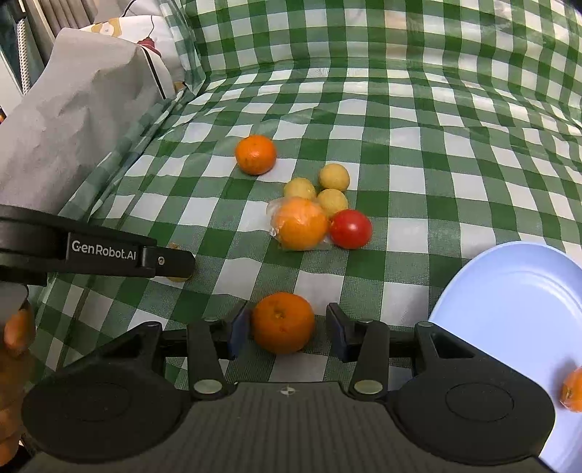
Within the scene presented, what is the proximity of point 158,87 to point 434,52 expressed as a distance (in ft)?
1.481

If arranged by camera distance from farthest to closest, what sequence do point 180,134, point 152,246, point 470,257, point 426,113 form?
point 180,134, point 426,113, point 470,257, point 152,246

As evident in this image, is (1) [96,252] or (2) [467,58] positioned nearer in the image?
(1) [96,252]

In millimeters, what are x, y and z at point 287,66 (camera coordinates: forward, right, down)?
(389, 0, -296)

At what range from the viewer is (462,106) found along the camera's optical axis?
10.71 inches

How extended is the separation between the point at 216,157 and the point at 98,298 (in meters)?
0.190

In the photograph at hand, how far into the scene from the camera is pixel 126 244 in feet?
0.343

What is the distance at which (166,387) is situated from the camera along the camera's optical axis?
53 mm

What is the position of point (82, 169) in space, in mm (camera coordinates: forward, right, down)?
(254, -252, -89)

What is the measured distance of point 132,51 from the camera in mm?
275

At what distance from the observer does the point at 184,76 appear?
38.2 centimetres

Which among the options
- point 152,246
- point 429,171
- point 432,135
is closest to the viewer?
point 152,246

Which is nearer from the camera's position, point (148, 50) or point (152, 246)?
point (152, 246)

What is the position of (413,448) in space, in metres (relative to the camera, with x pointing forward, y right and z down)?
(0.036, 0.023, 0.038)

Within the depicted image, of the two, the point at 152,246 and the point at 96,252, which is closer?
the point at 96,252

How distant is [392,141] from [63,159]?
37.2 centimetres

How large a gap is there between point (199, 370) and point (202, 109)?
40.0cm

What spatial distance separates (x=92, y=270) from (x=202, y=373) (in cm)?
6.3

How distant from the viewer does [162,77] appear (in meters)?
0.349

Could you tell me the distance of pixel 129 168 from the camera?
29.2cm

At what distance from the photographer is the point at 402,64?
0.339 meters

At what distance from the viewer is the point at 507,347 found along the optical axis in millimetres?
129

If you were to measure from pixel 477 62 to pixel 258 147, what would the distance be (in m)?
0.393
